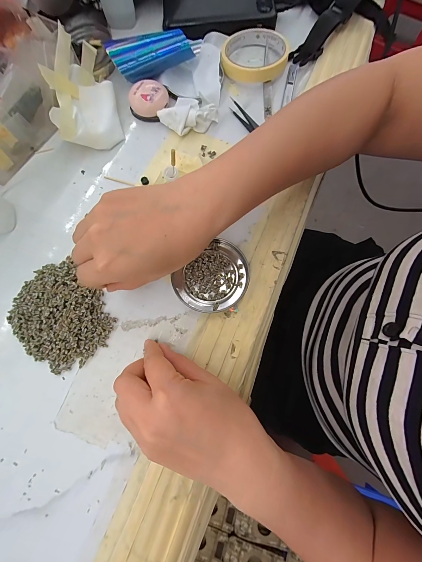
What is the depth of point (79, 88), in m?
0.257
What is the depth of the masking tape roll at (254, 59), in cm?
32.8
